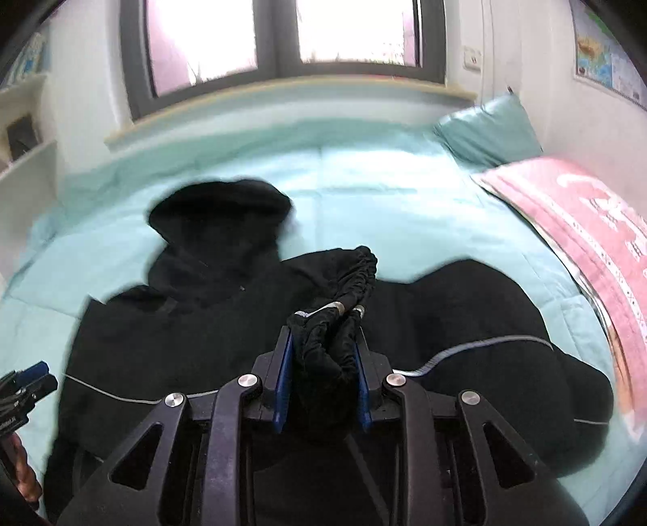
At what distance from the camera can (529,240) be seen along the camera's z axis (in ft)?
1.10

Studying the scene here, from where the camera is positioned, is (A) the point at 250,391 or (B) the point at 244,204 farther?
(B) the point at 244,204

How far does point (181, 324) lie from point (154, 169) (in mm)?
626

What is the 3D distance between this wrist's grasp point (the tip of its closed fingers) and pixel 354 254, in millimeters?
58

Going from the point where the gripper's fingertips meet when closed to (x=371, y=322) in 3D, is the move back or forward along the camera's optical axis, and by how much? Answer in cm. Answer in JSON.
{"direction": "forward", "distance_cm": 11.8}

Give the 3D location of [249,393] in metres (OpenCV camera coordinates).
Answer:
(-0.023, 0.040, 0.071)

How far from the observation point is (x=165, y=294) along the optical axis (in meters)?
0.29

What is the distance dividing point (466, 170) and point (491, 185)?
86 mm

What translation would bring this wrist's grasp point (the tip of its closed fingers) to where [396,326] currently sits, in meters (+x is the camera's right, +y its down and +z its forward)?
(0.075, 0.021, 0.110)

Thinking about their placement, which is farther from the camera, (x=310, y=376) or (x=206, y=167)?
(x=206, y=167)

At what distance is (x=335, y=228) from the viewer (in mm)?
388

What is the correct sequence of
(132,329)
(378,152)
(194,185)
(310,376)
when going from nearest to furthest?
(310,376) < (132,329) < (194,185) < (378,152)

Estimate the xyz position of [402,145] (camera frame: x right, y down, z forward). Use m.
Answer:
(0.218, -0.335, 0.591)

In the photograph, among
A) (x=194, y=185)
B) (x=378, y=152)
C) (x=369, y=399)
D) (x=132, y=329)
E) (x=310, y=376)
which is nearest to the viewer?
(x=369, y=399)

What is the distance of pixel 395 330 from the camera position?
0.769ft

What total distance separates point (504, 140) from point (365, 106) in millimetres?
417

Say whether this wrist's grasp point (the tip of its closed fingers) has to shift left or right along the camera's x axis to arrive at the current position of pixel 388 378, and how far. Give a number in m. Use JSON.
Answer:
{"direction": "right", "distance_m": 0.022}

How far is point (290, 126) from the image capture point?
63.6 centimetres

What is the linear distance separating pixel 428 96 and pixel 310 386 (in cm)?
85.1

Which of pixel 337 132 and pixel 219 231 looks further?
pixel 337 132

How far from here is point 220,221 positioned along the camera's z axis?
393 millimetres

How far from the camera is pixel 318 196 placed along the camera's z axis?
0.46m

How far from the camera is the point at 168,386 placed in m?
0.21

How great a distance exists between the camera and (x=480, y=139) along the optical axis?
1.653ft

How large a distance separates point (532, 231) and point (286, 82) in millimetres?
719

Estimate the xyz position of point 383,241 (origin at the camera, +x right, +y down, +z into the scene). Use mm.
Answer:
(91, -40, 357)
